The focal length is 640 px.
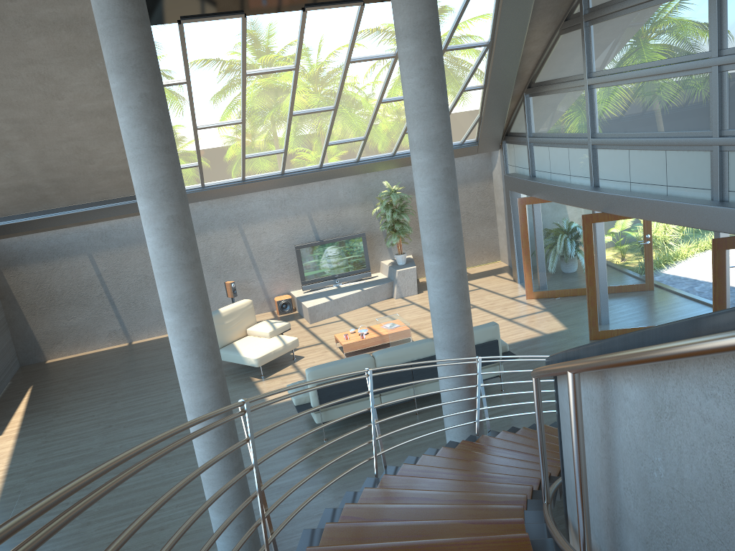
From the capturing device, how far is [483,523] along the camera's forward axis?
9.83 ft

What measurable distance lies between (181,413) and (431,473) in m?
6.00

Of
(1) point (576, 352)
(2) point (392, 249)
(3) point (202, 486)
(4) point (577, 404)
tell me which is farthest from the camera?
(2) point (392, 249)

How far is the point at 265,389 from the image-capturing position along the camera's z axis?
984cm

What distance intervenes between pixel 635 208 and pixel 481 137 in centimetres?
506

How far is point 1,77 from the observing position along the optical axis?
774cm

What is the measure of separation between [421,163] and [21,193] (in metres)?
7.97

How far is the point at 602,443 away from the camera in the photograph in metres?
2.11

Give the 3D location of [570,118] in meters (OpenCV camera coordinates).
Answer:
(3.29, -2.54, 10.32)

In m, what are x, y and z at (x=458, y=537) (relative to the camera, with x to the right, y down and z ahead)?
(0.39, 1.13, 2.73)

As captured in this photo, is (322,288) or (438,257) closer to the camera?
(438,257)

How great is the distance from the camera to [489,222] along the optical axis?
1518 cm

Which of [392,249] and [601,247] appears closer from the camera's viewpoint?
[601,247]

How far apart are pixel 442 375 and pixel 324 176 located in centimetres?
756

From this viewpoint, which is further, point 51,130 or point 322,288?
point 322,288

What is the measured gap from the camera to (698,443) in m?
1.49

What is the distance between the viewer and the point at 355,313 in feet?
42.7

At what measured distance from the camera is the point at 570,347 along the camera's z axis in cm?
970

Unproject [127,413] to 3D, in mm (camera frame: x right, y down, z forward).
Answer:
(-3656, 2104, 9692)

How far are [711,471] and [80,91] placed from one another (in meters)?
8.81

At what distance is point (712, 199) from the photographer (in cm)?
760

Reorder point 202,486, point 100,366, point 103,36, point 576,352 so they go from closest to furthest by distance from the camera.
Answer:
point 576,352
point 103,36
point 202,486
point 100,366

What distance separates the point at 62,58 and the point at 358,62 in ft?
13.0
